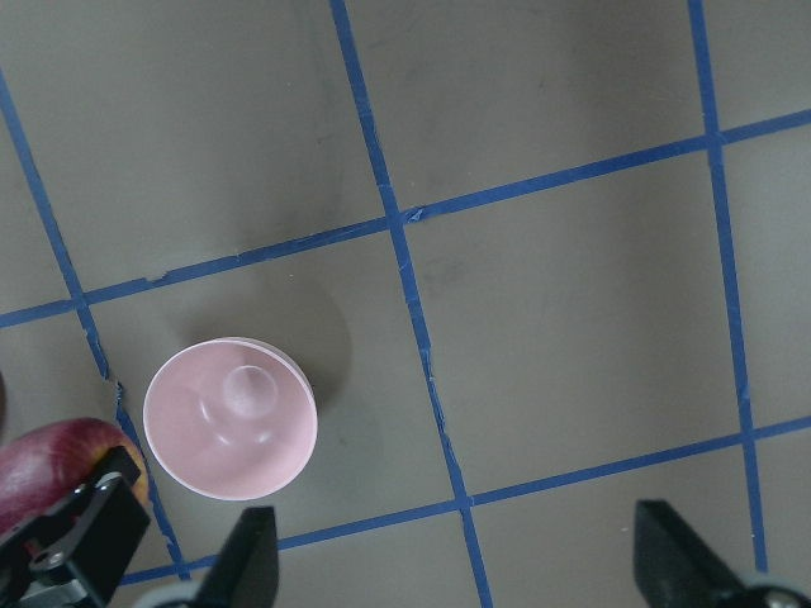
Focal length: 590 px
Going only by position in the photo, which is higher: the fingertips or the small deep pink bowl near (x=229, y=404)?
The small deep pink bowl near (x=229, y=404) is higher in the photo.

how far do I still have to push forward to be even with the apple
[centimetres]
Approx. 12.4cm.

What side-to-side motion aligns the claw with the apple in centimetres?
18.8cm left.

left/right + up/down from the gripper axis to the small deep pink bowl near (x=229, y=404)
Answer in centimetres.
The sideways and vertical offset from the gripper's axis to the small deep pink bowl near (x=229, y=404) is 15.5cm left and 5.1cm down.

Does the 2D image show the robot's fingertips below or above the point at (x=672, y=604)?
The robot's fingertips appear above the point at (x=672, y=604) in the 2D image.

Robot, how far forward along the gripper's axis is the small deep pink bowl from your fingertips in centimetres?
The small deep pink bowl: 29.7cm.

